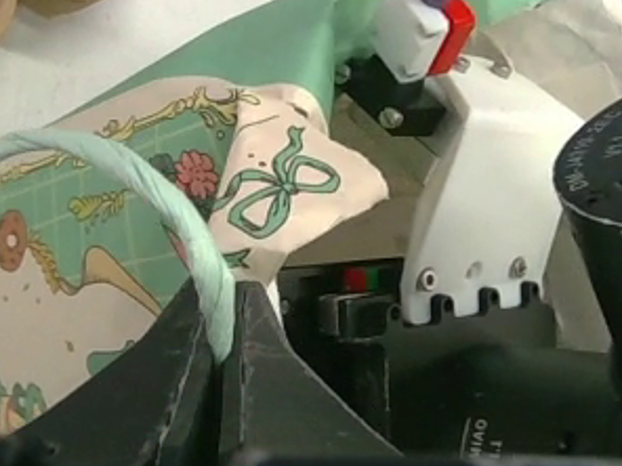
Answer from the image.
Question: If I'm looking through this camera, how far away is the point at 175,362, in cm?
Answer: The point at 175,362 is at a depth of 10.0 cm.

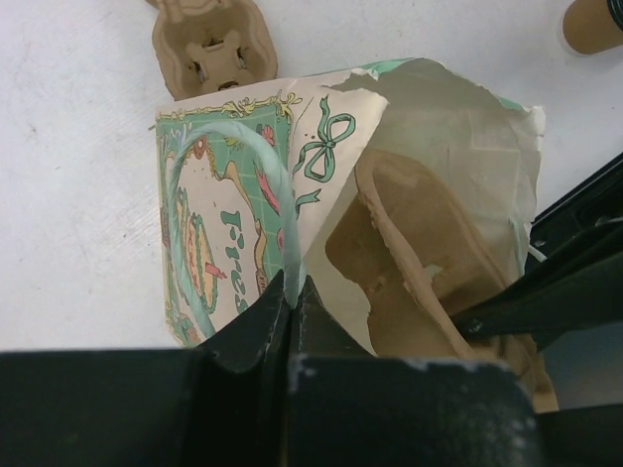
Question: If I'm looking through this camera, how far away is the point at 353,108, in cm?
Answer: The point at 353,108 is at a depth of 14.2 cm.

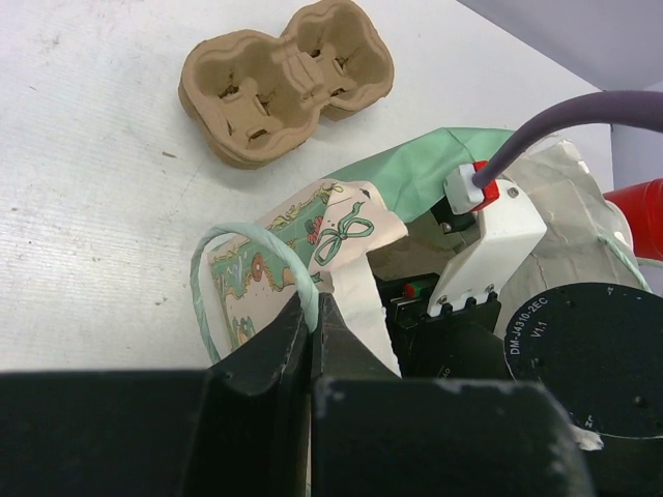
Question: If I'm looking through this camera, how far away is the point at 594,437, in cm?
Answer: The point at 594,437 is at a depth of 11.9 cm.

